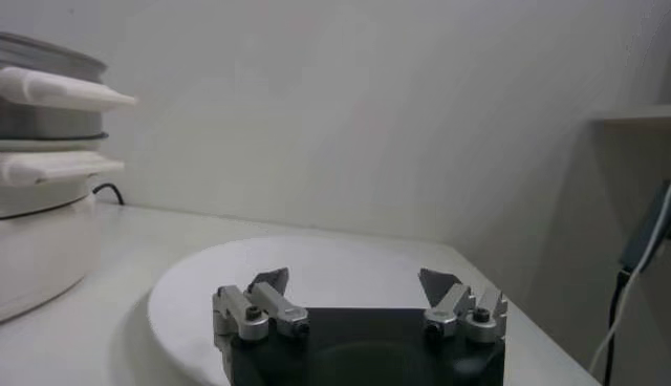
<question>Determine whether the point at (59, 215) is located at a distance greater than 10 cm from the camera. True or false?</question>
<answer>True.</answer>
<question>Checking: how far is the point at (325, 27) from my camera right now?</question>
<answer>Around 59.7 cm.</answer>
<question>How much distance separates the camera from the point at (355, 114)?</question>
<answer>Around 63.0 cm.</answer>
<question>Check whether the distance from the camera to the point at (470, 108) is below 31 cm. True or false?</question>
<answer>False.</answer>
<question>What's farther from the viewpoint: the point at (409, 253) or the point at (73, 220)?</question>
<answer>The point at (409, 253).</answer>
